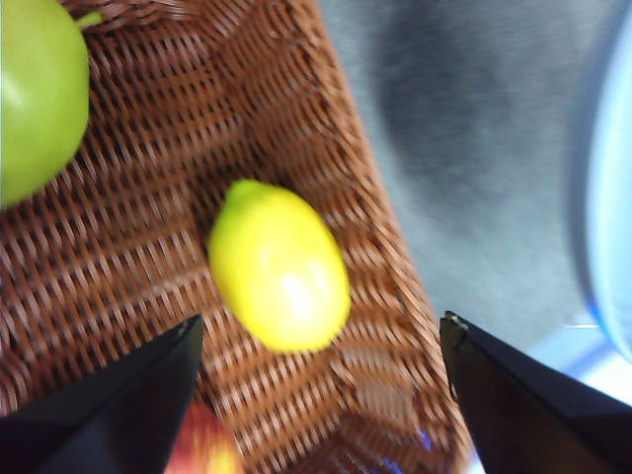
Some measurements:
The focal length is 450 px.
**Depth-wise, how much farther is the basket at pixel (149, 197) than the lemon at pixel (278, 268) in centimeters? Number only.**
3.2

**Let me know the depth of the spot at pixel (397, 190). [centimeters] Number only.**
28.0

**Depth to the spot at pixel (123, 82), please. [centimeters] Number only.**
21.0

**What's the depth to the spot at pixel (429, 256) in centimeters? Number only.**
28.7

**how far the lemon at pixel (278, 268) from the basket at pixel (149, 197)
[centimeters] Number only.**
7.8

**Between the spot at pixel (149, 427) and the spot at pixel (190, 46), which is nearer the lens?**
spot at pixel (149, 427)

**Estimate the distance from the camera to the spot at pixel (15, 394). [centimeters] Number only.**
18.0

